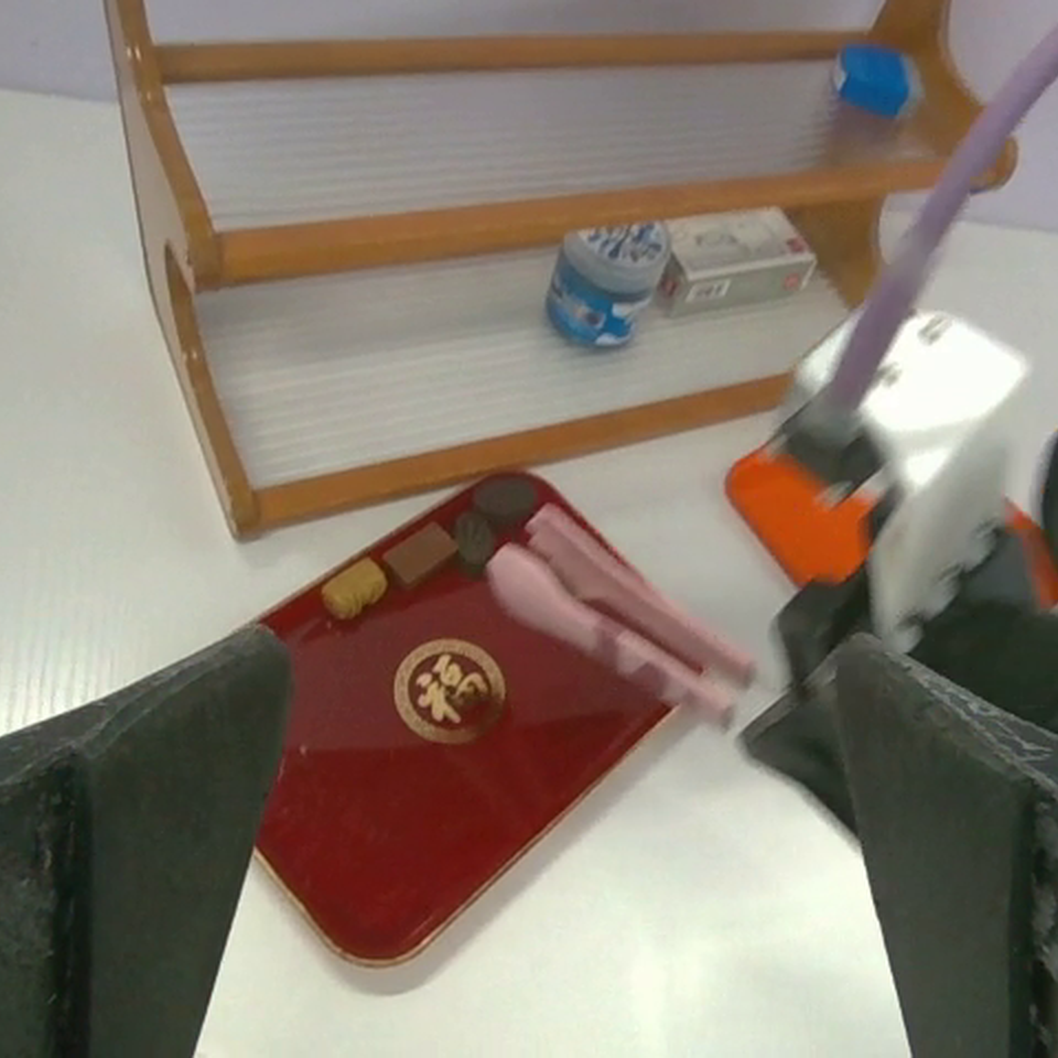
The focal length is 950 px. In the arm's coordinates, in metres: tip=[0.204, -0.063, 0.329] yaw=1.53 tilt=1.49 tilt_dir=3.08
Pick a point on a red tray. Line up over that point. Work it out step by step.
Red tray: at (415, 799)
Going straight down, the gripper lands at: (373, 984)
Offset right in the picture ≈ 0.008 m
Offset up in the picture ≈ 0.080 m
Picture right, in the arm's axes = (cos(yaw), sin(yaw)) = (cos(1.53), sin(1.53)) = (0.041, 0.999)
Picture up, in the arm's axes = (-sin(yaw), cos(yaw)) = (-0.999, 0.041)
Move = offset right × picture right + offset up × picture up = 0.008 × (0.041, 0.999) + 0.080 × (-0.999, 0.041) = (-0.080, 0.011) m
Target = tip + move = (0.204, -0.063) + (-0.080, 0.011) = (0.124, -0.052) m
Length of the move = √((-0.080)² + 0.011²) = 0.081 m
Lined up already (within 0.02 m)? 0.081 ≥ 0.02, so no
